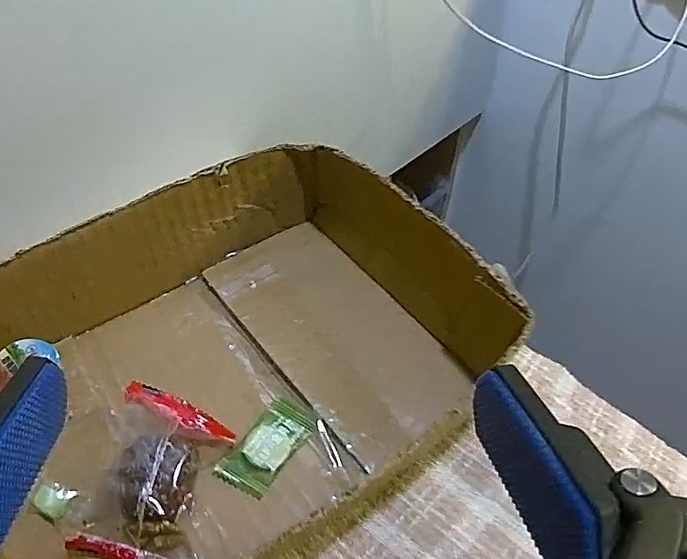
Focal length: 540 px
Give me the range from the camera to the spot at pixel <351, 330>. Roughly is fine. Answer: 0.28 m
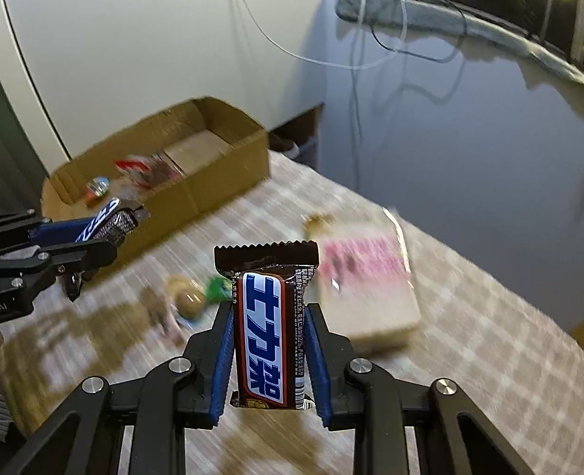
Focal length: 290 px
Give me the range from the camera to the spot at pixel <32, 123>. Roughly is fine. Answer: 0.24 m
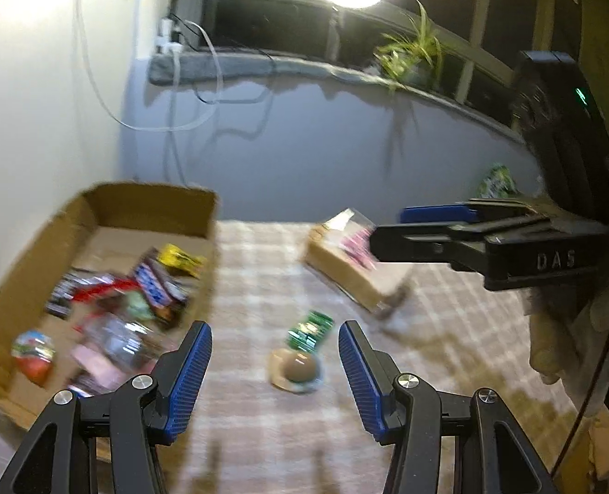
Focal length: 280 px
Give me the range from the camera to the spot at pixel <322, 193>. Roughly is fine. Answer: 0.81 m
